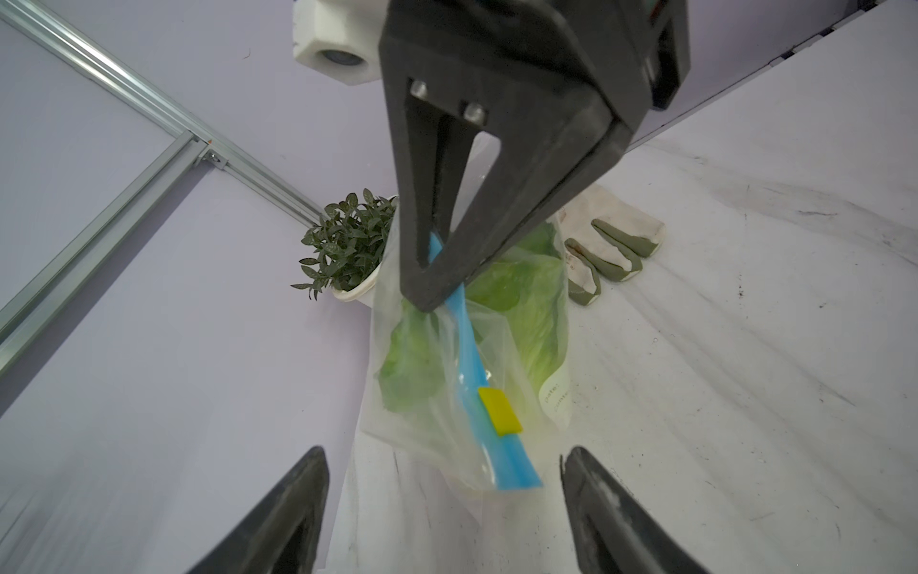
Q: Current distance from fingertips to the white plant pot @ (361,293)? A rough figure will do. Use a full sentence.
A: Measured from the fingertips, the white plant pot @ (361,293) is 35 centimeters away.
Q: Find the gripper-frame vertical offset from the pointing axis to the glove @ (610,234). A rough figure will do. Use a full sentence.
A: For the arm to point straight at the glove @ (610,234), its up/down shift in the end effector's frame is 3 centimeters down.
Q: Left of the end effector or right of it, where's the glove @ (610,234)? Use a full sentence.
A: Relative to my fingers, the glove @ (610,234) is on my right.
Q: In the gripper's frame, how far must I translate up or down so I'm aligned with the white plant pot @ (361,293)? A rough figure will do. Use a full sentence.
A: The up/down move of the end effector in its own frame that lines it up with the white plant pot @ (361,293) is 11 centimeters down.
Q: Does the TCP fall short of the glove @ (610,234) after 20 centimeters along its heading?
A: Yes
